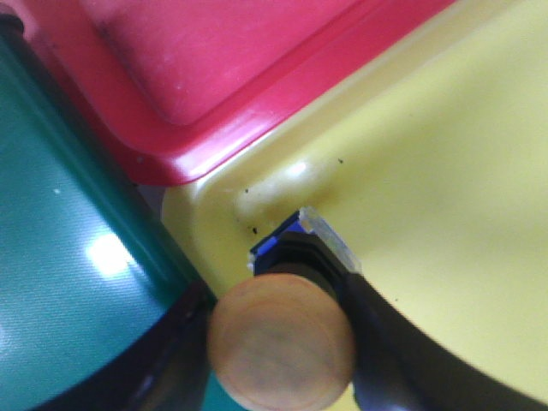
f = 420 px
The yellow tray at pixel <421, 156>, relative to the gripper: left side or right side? Right.
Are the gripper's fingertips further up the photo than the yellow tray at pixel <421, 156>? No.
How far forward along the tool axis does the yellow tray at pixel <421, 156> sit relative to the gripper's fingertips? Roughly 8.4 cm.
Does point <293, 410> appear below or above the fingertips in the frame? Below.
